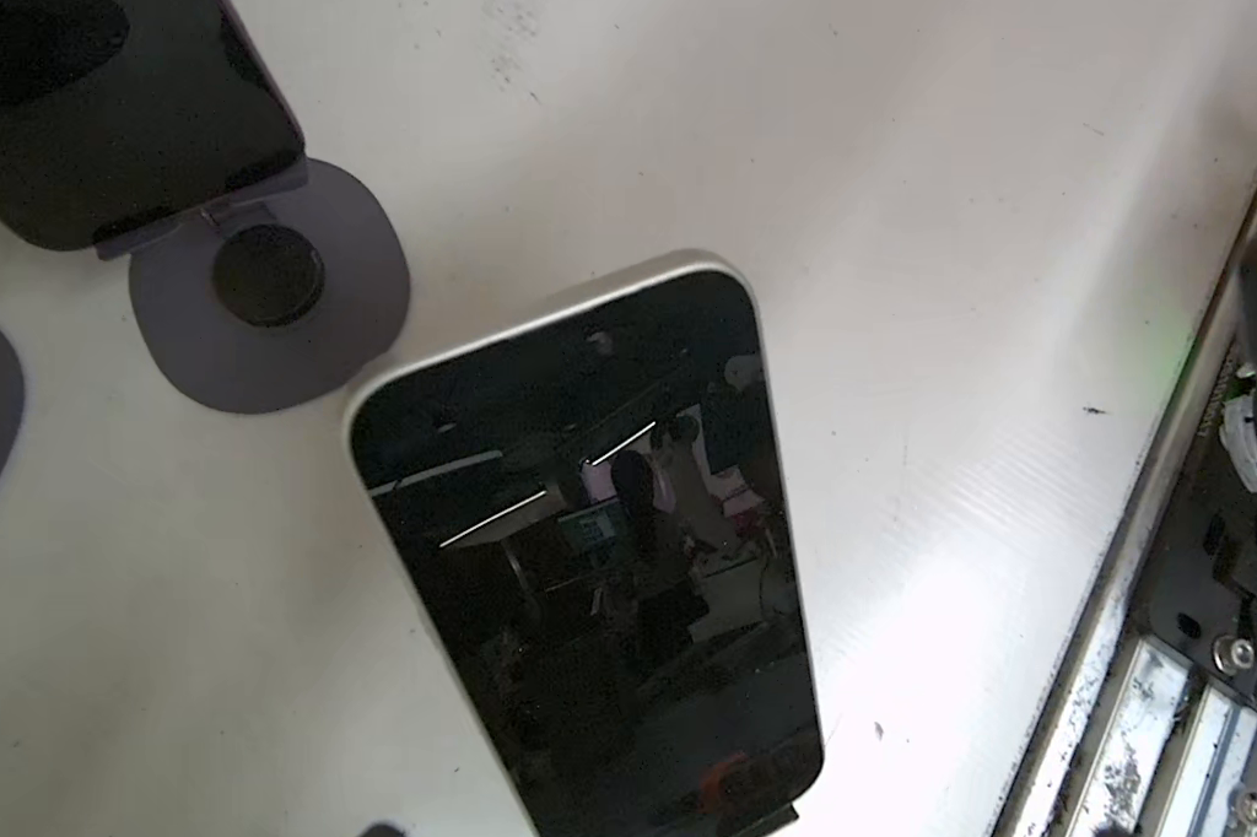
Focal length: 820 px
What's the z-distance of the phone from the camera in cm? ~15.8 centimetres
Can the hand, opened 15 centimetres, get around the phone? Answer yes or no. yes
